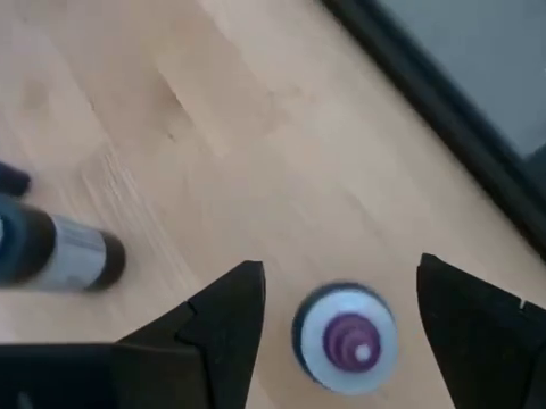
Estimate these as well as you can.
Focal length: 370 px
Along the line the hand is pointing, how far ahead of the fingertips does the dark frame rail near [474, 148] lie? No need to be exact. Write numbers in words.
one hundred three millimetres
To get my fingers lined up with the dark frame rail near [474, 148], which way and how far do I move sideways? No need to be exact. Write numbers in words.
right by eighty-two millimetres
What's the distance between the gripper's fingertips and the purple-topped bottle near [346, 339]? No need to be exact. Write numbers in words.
twenty-two millimetres
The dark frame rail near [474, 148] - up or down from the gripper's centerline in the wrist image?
up
